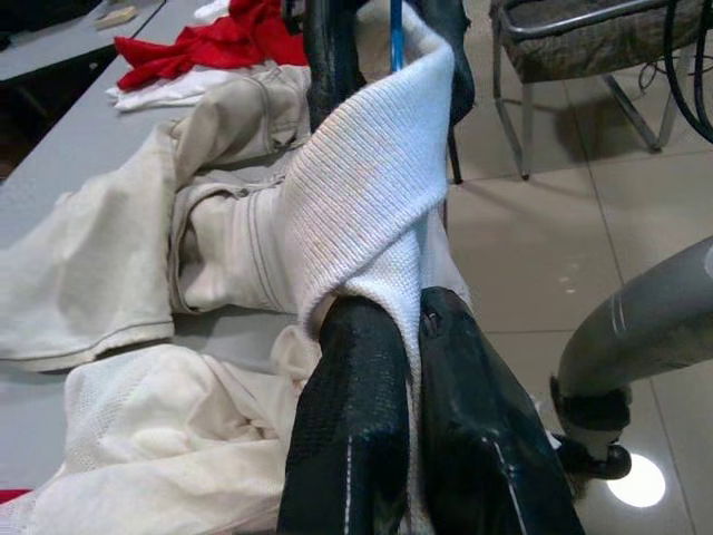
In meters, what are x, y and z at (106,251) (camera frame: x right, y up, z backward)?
(-0.218, 0.016, -0.380)

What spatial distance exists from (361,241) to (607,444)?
0.725 meters

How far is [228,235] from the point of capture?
1.205 feet

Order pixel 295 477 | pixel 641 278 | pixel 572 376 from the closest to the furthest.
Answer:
1. pixel 295 477
2. pixel 641 278
3. pixel 572 376

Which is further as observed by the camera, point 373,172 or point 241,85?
point 241,85

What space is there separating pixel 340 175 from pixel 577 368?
540 mm

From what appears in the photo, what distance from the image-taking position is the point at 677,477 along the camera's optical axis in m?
0.813

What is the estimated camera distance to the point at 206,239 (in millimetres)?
383

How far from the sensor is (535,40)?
107.3 centimetres

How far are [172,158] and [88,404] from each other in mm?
218

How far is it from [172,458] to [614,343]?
1.372ft

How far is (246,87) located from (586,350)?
47.3 cm

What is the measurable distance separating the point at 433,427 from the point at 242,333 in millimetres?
328

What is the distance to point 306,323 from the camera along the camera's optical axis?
0.084 m

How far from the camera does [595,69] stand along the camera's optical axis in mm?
1098

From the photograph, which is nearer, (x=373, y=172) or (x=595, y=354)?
(x=373, y=172)

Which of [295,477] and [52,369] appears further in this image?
[52,369]

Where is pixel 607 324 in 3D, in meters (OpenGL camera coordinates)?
(0.253, -0.057, -0.465)

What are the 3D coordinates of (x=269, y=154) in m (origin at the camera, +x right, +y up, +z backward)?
(-0.105, 0.129, -0.502)

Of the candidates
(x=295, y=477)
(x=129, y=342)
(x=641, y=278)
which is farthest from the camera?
(x=641, y=278)

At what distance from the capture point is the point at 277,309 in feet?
1.175

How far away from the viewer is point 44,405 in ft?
1.261

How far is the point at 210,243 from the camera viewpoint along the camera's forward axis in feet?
1.245
